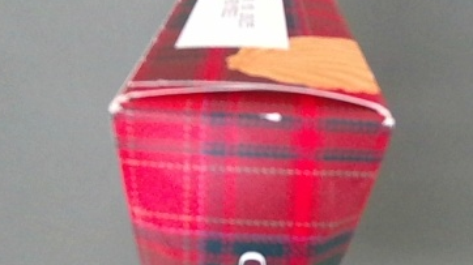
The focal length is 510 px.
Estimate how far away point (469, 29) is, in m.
0.420
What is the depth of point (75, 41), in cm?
41.8
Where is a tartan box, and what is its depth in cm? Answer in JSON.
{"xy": [252, 135], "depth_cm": 6.8}
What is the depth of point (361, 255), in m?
0.543
